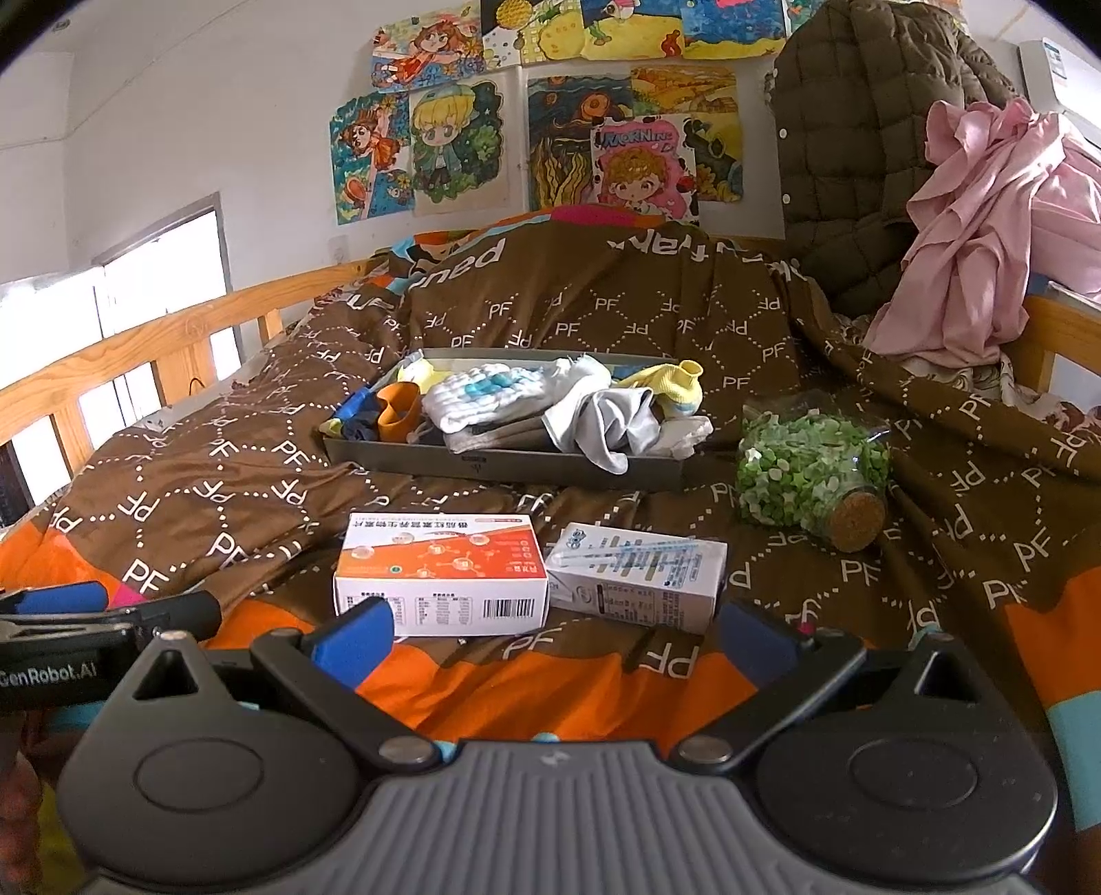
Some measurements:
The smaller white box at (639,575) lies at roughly 0.306m from the camera.
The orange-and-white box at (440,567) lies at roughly 0.290m from the camera.
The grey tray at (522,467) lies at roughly 0.438m from the camera.
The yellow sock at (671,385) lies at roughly 0.434m from the camera.
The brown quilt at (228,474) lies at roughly 0.375m from the camera.
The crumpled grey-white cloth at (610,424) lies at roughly 0.424m from the camera.
